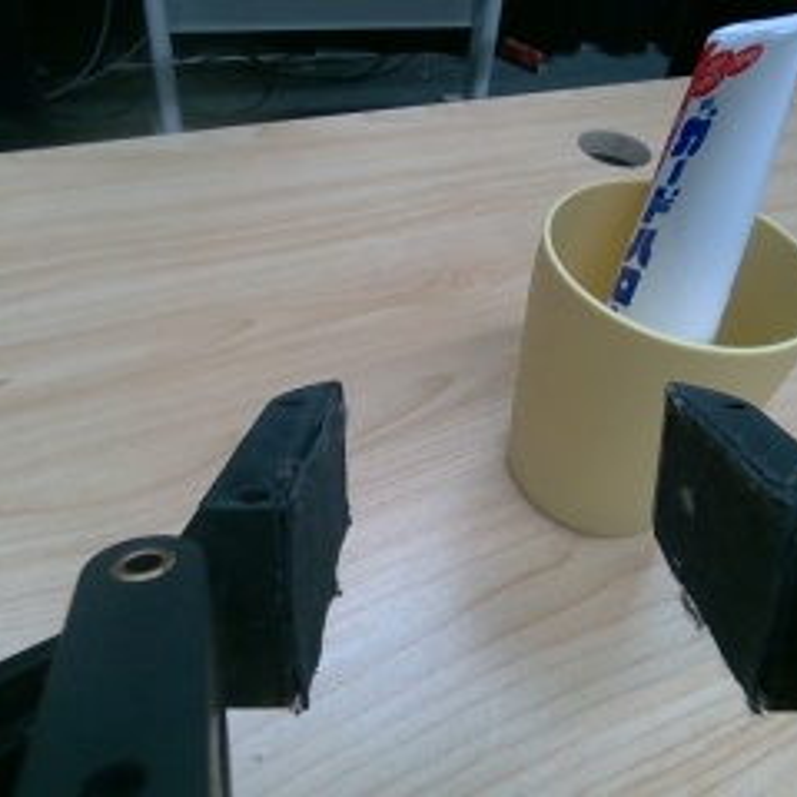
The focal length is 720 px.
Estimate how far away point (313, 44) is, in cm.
194.6
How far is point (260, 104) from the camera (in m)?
1.783
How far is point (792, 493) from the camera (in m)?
0.072
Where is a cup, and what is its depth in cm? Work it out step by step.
Pixel: (599, 366)
Edges: (526, 330), (761, 402)
Size in the image = sqrt((761 - 526)^2 + (402 - 330)^2) = 246 px
Real size: about 7.0 cm
Depth = focal length * real size / size in the image = 720 * 7.0 / 246 = 20.5 cm
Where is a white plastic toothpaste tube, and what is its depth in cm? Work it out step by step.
Pixel: (685, 247)
Edges: (666, 147), (764, 181)
Size in the image = sqrt((764 - 666)^2 + (181 - 147)^2) = 104 px
Real size: about 3.1 cm
Depth = focal length * real size / size in the image = 720 * 3.1 / 104 = 21.5 cm
